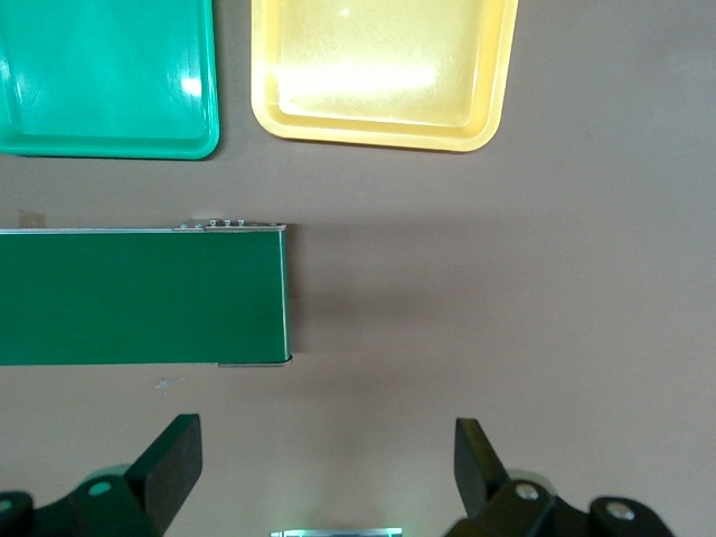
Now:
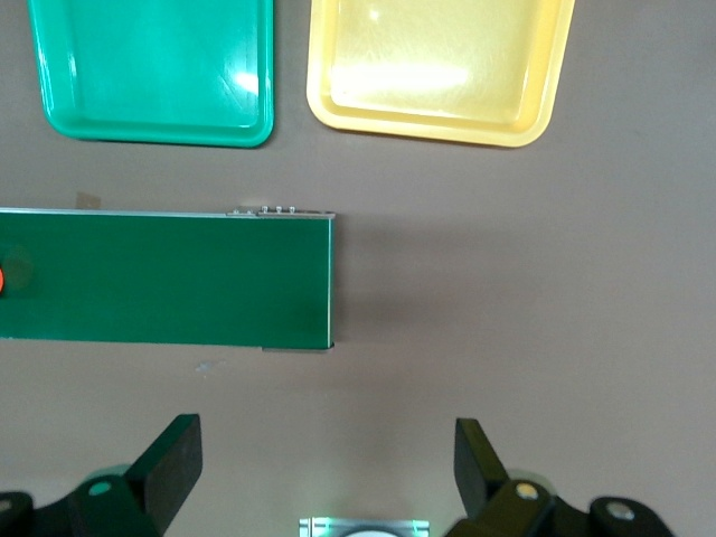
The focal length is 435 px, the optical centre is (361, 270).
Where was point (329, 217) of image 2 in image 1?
[279, 229]
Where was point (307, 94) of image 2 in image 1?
[252, 104]
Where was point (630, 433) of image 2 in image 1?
[596, 430]
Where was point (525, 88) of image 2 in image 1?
[474, 92]
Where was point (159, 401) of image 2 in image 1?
[119, 420]
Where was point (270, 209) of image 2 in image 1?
[218, 223]
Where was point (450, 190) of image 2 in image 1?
[404, 196]
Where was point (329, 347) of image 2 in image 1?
[287, 360]
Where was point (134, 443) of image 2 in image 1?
[96, 465]
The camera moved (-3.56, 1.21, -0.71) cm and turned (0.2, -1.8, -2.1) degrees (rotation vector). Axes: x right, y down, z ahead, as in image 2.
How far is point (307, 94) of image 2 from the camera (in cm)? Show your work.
In image 1: (252, 104)
Lens distortion: small
Corrected for the turn = (252, 104) rotated by (-0.2, 1.8, 2.1) degrees = (273, 103)
Parallax in x = 273 - 307 = -34 px
Pixels from centre = 273 - 361 = -88 px
Depth = (focal length * move right - pixels from centre * move ahead) / parallax = (435 * (-3.56) - (-88) * (-0.71)) / (-34) = (-1548.6 - 62.48) / (-34) = -1611.08 / (-34) = 47.4 cm
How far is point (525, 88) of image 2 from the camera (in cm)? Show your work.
In image 1: (474, 92)
Lens distortion: small
Corrected for the turn = (474, 92) rotated by (-0.2, 1.8, 2.1) degrees = (495, 97)
Parallax in x = 495 - 525 = -30 px
Pixels from centre = 495 - 361 = 134 px
Depth = (focal length * move right - pixels from centre * move ahead) / parallax = (435 * (-3.56) - 134 * (-0.71)) / (-30) = (-1548.6 - (-95.14)) / (-30) = -1453.46 / (-30) = 48.4 cm
